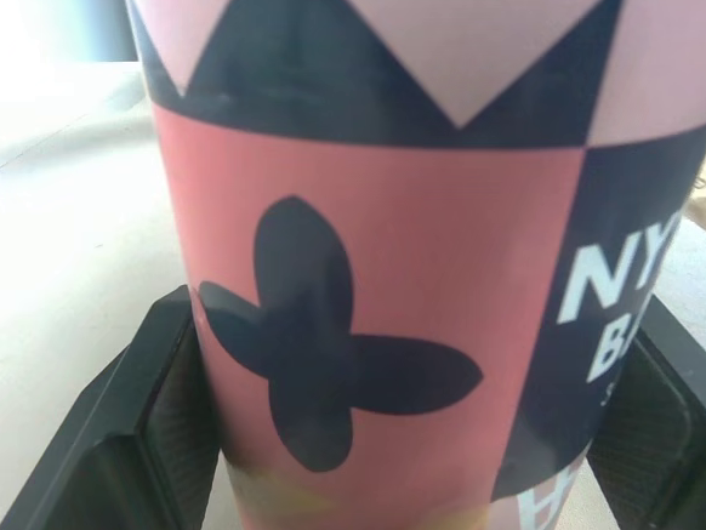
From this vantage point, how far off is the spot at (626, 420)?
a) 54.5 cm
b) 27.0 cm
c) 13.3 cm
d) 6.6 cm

d) 6.6 cm

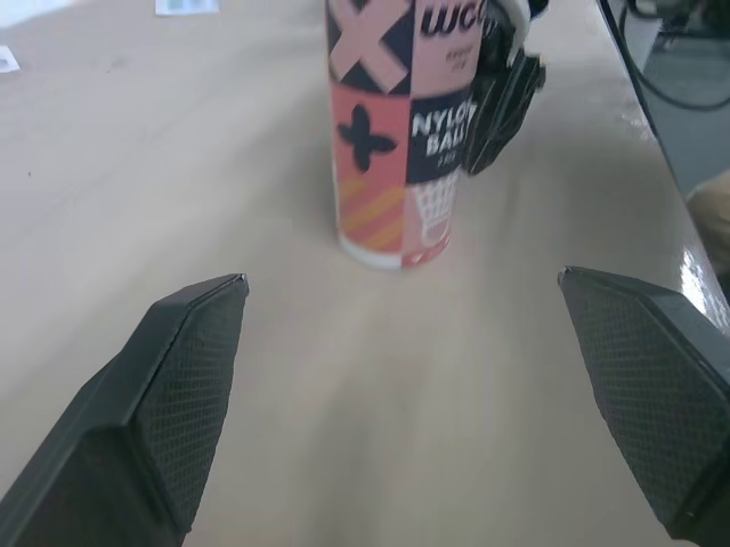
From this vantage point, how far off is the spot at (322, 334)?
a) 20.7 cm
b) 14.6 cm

a) 20.7 cm

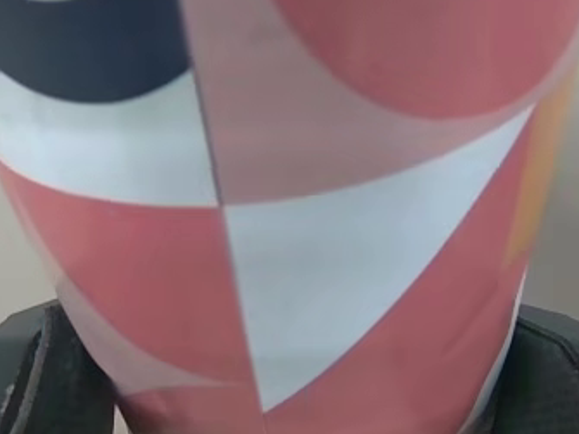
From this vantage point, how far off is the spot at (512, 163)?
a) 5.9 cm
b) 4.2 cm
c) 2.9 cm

a) 5.9 cm

